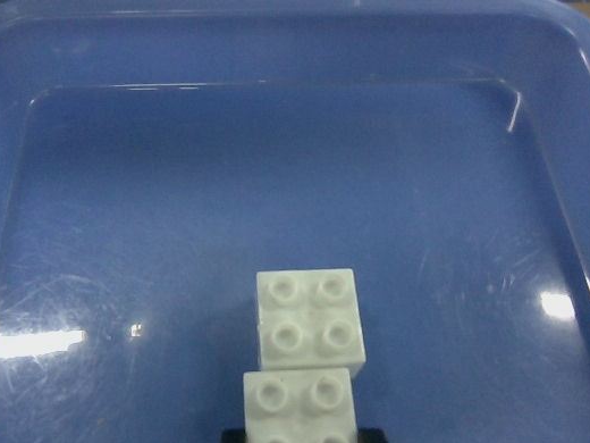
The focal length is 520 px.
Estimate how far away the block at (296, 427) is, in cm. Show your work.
Actual size ≈ 3.0 cm
Endpoints: (246, 431), (355, 423)
Size in pixels = √((355 − 246)² + (431 − 423)²) = 109 px
Distance from the camera = focal length × actual size ÷ size in pixels = 520 × 3.0 ÷ 109 = 14.3 cm
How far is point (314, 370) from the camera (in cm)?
15.2
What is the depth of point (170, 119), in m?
0.225
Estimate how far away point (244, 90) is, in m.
0.233
